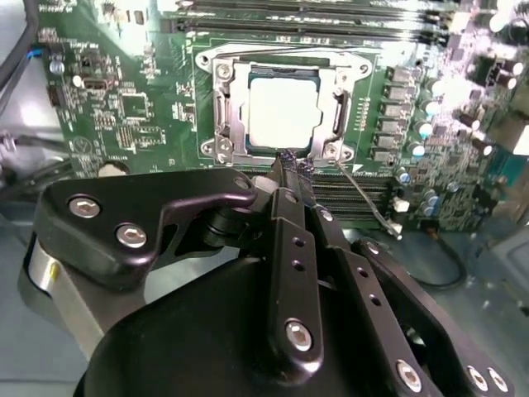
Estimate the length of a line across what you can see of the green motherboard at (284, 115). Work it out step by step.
True size ≈ 28.7 cm
Edge pixels: (58, 115), (523, 115)
Size in pixels = 523 - 58 = 465 px
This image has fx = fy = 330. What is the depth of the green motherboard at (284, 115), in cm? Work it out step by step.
Distance = focal length × true size / size in pixels = 330 × 28.7 / 465 = 20.4 cm
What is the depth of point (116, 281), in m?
0.068
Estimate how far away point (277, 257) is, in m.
0.081
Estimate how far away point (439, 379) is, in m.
0.081
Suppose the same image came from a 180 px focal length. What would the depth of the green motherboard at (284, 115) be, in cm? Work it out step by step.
Distance = focal length × true size / size in pixels = 180 × 28.7 / 465 = 11.1 cm
